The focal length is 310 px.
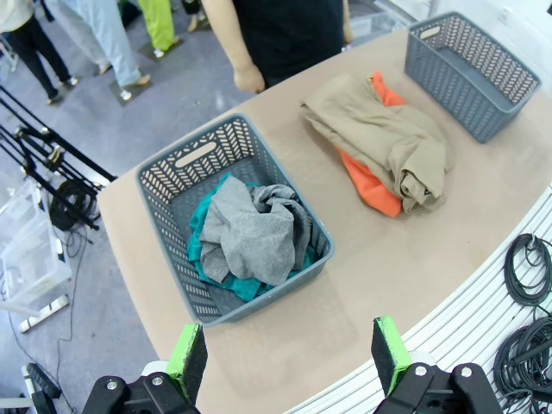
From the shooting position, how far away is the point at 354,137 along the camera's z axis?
549 mm

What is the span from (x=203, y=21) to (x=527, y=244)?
2.624 m

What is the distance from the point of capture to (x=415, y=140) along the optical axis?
1.673 feet

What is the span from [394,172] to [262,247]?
0.253 m

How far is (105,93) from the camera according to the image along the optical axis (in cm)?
201.8

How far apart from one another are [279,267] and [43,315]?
5.718 ft

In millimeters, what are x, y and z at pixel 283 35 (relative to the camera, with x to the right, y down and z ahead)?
(8, -482, 715)

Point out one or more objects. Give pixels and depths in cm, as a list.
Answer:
- grey garment (251, 234): 42.8 cm

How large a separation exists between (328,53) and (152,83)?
1655mm

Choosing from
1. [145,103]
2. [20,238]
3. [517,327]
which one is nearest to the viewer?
[517,327]

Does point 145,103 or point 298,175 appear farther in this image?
point 145,103

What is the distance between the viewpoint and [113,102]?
1.964 metres

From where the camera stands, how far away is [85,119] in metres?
1.949

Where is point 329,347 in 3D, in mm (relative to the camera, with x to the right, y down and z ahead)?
(82, 213, 492)

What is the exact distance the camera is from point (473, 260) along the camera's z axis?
1.678ft

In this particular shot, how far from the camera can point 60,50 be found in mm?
2455

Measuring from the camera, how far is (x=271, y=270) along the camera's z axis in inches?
17.66

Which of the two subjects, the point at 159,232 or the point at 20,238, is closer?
the point at 159,232
